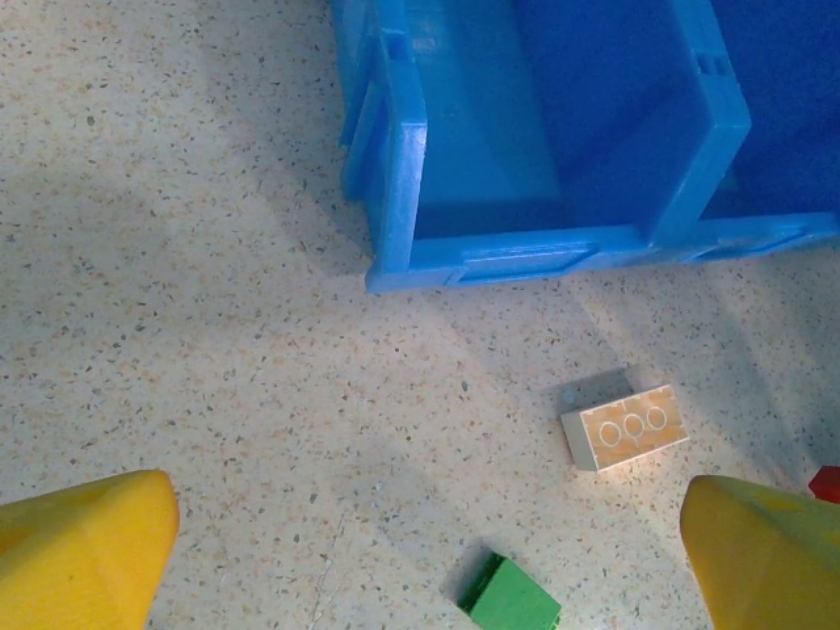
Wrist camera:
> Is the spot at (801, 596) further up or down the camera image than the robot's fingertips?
In the camera image, the spot at (801, 596) appears further down.
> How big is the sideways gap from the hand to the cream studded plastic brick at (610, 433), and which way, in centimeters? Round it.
Lining my fingers up with the cream studded plastic brick at (610, 433) takes a sideways move of 10 centimeters right.
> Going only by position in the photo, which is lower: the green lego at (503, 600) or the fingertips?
In the photo, the green lego at (503, 600) appears lower than the fingertips.
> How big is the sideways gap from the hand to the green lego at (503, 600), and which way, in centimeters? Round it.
Lining my fingers up with the green lego at (503, 600) takes a sideways move of 4 centimeters right.
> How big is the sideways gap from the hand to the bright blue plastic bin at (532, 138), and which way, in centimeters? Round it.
Lining my fingers up with the bright blue plastic bin at (532, 138) takes a sideways move of 7 centimeters right.
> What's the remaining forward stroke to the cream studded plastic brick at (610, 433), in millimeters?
In the pointing direction, the distance still to close between the jaws and the cream studded plastic brick at (610, 433) is 145 millimeters.
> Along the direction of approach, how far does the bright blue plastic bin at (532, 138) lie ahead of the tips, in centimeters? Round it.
The approach depth from the fingertips to the bright blue plastic bin at (532, 138) is about 27 centimeters.
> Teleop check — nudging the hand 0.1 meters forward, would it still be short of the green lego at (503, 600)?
no
